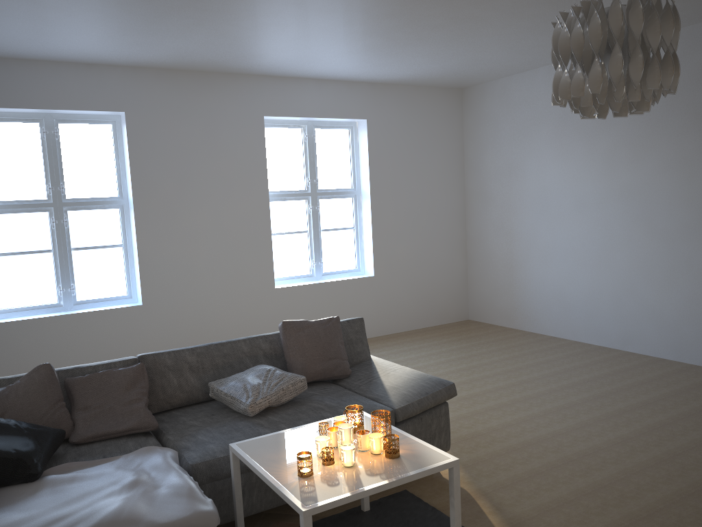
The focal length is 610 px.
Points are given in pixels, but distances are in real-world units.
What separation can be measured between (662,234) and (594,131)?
1.18m

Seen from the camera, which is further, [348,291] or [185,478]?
[348,291]

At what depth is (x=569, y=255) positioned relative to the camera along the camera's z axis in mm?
6152

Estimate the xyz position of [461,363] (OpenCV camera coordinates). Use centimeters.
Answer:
(102, 83, 558)

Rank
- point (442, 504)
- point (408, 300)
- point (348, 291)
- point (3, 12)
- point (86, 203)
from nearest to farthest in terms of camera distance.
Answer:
1. point (442, 504)
2. point (3, 12)
3. point (86, 203)
4. point (348, 291)
5. point (408, 300)

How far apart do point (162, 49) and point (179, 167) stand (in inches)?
44.7

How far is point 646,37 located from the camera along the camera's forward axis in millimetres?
1702

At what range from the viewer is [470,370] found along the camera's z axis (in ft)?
17.5

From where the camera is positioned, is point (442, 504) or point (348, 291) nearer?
point (442, 504)

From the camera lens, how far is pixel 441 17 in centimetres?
434

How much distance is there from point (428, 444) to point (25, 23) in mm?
3721

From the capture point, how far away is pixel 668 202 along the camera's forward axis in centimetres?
521

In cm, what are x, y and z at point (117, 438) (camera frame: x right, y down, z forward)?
(-114, 81, 296)

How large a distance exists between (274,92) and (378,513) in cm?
436

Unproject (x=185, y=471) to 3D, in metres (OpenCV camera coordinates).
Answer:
(-0.71, 0.85, 2.61)

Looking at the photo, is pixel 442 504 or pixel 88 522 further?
pixel 442 504

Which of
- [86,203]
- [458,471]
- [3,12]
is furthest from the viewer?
[86,203]

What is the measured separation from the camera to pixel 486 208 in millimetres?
7100

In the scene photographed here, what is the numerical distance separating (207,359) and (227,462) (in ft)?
2.92

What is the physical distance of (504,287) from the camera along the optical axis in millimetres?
6973

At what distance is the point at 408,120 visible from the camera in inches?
271

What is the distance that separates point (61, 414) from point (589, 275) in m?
4.86

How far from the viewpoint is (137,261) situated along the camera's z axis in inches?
216
